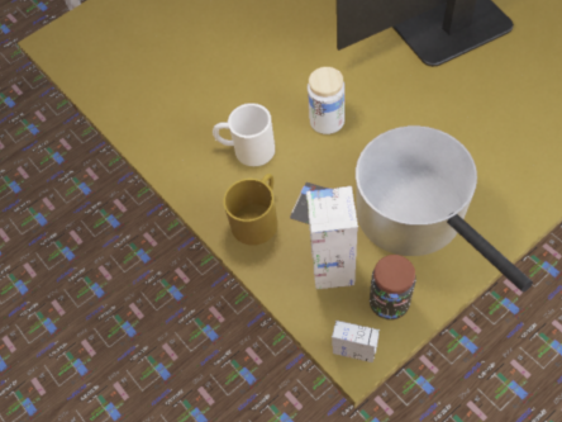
Seen from the camera, the jar at (x=325, y=100) lies at a depth of 120.1 centimeters.
The camera is separated from the box at (x=333, y=237) by 96.0 centimeters.
Of the mug at (x=252, y=205) and the point at (x=553, y=416), the one sitting further away is the point at (x=553, y=416).
The distance between the lens and the point at (x=422, y=137) is 115.2 centimeters.
